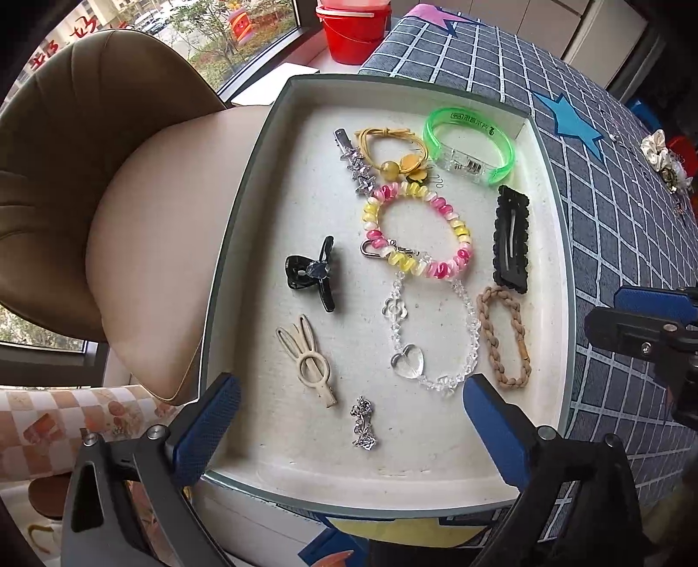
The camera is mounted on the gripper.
Question: In the actual world, the silver charm at (364, 422) is how far from the tray at (243, 209)?
A: 0.271 metres B: 0.147 metres
Answer: B

Question: Does the silver charm at (364, 422) lie beyond 0.28 metres of the camera?
A: No B: Yes
Answer: A

Question: I want to know how far the tray at (243, 209) is from the camera.
A: 0.084 metres B: 0.026 metres C: 0.047 metres D: 0.149 metres
Answer: D

